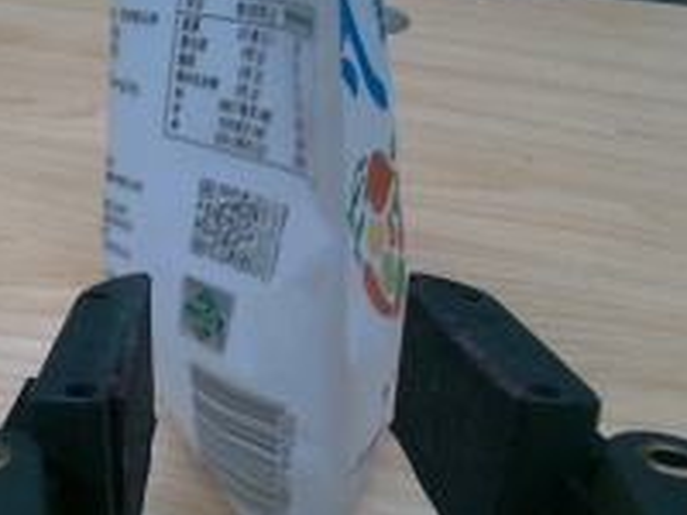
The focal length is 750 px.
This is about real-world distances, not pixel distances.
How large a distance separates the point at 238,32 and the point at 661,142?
0.847 ft

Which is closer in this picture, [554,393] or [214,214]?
[554,393]

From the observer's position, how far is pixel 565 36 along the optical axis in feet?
1.398

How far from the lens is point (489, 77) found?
0.379 metres

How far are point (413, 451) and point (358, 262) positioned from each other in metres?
0.037

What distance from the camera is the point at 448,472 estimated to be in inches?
3.54

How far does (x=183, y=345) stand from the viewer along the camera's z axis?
146 millimetres

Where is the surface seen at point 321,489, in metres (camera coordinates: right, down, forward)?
(-0.004, 0.039, 0.124)

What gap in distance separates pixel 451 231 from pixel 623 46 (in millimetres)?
206

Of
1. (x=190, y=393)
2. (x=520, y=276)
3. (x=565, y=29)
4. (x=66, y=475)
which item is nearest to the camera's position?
(x=66, y=475)

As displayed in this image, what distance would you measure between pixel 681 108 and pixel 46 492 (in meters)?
0.363

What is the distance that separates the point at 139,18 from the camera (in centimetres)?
14.2

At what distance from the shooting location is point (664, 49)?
1.377 feet

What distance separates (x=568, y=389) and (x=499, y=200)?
0.725 ft

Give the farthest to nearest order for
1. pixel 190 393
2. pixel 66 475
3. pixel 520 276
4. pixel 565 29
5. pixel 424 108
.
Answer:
pixel 565 29, pixel 424 108, pixel 520 276, pixel 190 393, pixel 66 475

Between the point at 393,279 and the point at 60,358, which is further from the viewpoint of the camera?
the point at 393,279

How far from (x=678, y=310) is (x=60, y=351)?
0.219 meters

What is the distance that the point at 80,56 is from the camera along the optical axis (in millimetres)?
367

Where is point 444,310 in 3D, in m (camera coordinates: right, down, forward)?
(0.012, 0.007, 0.097)

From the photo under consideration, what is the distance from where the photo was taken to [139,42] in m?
0.143

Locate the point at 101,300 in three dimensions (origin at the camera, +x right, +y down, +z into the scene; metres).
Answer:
(-0.032, 0.006, 0.096)

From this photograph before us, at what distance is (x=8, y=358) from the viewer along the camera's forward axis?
0.202 metres

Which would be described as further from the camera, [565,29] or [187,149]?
[565,29]
